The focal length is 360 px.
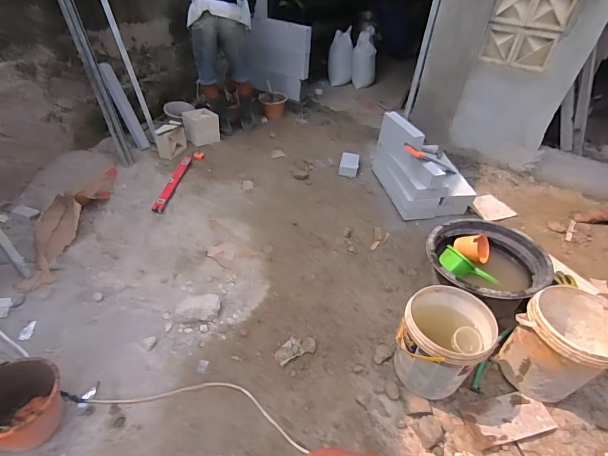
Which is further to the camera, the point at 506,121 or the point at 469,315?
the point at 506,121

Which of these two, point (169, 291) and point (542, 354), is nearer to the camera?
point (542, 354)

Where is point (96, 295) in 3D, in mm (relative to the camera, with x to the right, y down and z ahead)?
(-1026, 335, 1740)

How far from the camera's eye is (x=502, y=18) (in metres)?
2.140

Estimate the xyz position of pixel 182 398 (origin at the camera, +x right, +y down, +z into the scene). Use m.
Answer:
(-0.485, 0.683, 1.402)

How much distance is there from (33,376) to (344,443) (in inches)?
47.44

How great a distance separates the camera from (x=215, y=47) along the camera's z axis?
225.8 centimetres

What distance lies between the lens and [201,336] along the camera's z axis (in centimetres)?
160.5

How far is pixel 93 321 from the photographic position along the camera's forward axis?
1648mm

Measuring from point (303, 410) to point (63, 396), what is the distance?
36.69 inches

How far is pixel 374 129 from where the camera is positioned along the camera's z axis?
9.293 feet

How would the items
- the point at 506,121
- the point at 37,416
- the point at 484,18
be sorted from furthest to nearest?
the point at 506,121 → the point at 484,18 → the point at 37,416

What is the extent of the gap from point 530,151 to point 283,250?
1.711 meters

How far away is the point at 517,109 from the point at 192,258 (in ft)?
7.011

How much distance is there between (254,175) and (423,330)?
4.886 feet

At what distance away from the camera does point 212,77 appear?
2.354 meters

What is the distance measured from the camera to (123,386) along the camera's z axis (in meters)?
1.434

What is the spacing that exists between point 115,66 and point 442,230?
220.3 centimetres

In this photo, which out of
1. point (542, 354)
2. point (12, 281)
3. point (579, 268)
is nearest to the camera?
point (542, 354)

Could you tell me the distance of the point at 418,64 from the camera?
2498 mm

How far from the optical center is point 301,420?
1.381 meters

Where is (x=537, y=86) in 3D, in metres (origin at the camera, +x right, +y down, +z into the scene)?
(1.346, -0.810, 2.222)

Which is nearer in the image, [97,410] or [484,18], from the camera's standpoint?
[97,410]
